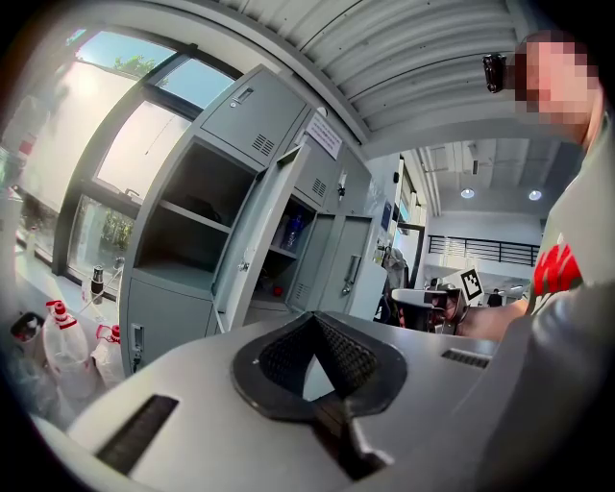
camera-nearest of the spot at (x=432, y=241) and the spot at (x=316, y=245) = the spot at (x=316, y=245)
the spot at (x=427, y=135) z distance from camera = 39.7 inches
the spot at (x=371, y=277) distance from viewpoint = 37.1 inches
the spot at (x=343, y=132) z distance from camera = 54.1 inches
